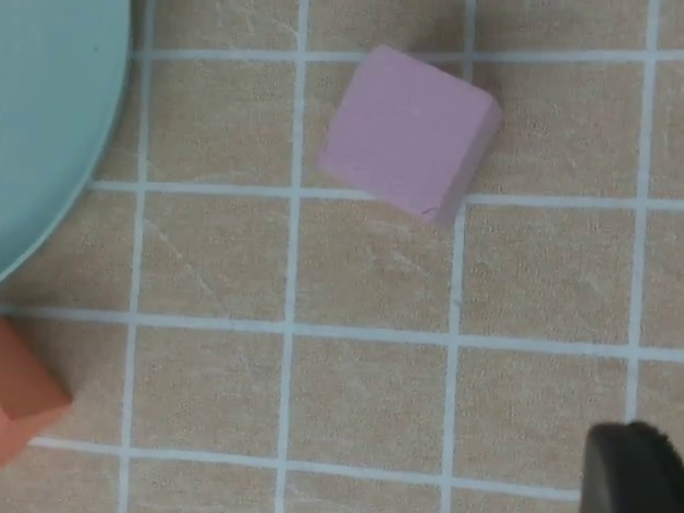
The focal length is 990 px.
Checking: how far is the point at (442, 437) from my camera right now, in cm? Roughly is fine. 27 cm from the camera.
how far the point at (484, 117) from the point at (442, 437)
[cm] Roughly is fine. About 9 cm apart.
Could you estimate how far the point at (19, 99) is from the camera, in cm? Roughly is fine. The point at (19, 99) sits about 30 cm away.
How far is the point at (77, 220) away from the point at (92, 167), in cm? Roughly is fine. Somewhere around 3 cm.
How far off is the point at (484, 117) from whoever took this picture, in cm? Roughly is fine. 24 cm from the camera.
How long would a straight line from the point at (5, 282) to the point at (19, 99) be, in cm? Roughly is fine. Around 6 cm.
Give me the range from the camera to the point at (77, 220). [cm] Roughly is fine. About 30 cm from the camera.
